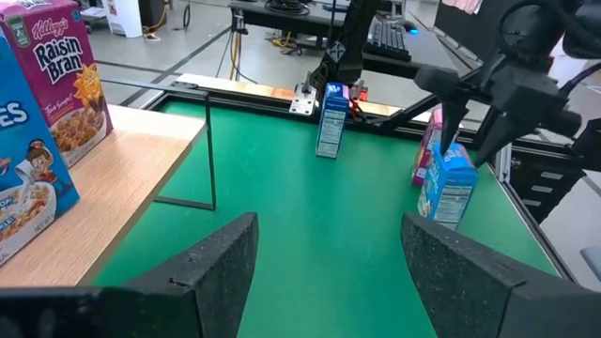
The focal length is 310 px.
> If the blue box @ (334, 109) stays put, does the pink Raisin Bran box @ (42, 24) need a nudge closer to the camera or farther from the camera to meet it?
Farther
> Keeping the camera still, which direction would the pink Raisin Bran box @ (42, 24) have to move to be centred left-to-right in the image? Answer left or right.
Right
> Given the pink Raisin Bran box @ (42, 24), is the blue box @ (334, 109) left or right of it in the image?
Right
